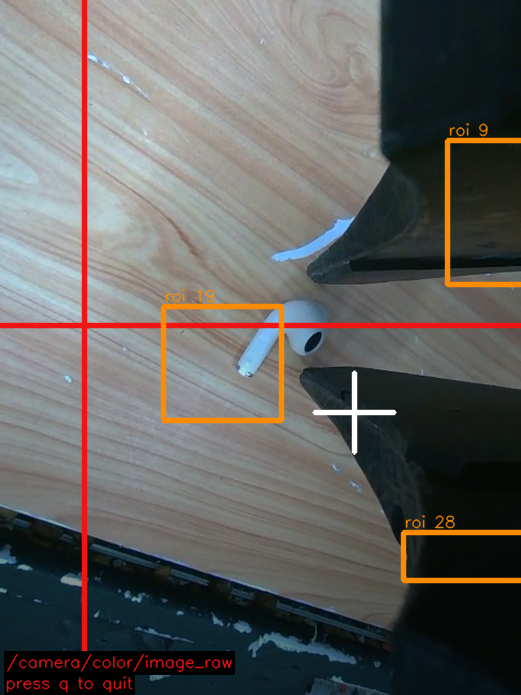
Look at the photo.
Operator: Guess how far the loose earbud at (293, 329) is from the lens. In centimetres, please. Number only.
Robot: 14.4
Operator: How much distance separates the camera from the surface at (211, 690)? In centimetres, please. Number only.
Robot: 16.0
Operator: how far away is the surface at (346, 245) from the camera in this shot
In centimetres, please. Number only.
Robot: 10.3
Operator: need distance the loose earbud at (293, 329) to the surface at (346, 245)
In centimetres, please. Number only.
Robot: 4.6
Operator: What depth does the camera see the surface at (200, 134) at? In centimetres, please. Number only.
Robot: 13.0
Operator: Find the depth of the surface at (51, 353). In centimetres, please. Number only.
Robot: 12.6
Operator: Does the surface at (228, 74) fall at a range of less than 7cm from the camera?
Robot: no
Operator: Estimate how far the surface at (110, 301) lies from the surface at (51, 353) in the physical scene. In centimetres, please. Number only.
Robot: 2.1
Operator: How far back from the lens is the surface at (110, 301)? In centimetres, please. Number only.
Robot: 12.9
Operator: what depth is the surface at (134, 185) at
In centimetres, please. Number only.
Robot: 12.6
